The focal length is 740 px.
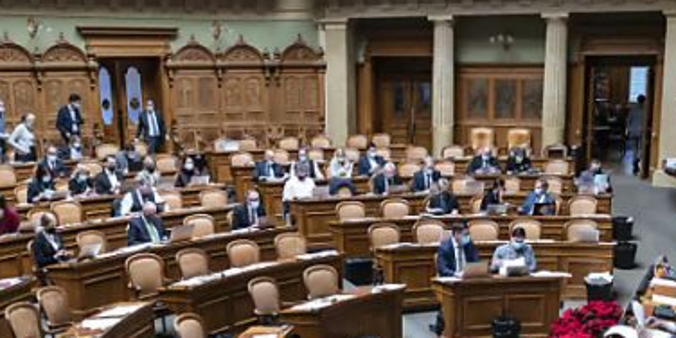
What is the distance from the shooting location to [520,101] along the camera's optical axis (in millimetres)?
18894

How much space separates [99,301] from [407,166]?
7616mm

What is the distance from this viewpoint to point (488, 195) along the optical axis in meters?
11.6

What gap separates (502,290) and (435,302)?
146 cm

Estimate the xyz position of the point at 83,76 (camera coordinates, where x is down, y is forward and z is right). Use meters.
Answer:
(-2.32, 18.98, -6.29)

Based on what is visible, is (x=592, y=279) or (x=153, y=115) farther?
(x=153, y=115)

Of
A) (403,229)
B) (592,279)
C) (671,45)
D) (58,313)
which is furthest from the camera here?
(671,45)

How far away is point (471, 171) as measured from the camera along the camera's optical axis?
48.0 feet

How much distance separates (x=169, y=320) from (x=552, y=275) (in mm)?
4923

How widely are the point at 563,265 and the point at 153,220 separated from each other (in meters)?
5.73

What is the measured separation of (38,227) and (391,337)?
470 centimetres

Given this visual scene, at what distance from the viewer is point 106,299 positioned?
9.70 m

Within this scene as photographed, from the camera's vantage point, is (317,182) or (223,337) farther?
(317,182)

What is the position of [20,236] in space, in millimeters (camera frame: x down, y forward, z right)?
(915, 10424, -4284)

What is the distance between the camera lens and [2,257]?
10.3m

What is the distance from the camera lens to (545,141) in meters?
17.9

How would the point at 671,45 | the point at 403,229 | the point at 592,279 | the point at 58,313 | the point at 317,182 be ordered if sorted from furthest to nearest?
the point at 671,45
the point at 317,182
the point at 403,229
the point at 592,279
the point at 58,313

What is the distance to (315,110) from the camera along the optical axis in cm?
2093

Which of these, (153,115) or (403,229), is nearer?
(403,229)

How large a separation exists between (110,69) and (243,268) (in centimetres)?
1208

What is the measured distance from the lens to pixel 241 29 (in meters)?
20.6

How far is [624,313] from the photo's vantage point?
7.36 metres

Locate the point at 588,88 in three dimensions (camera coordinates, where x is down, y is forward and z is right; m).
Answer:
(-2.03, 18.32, 6.38)
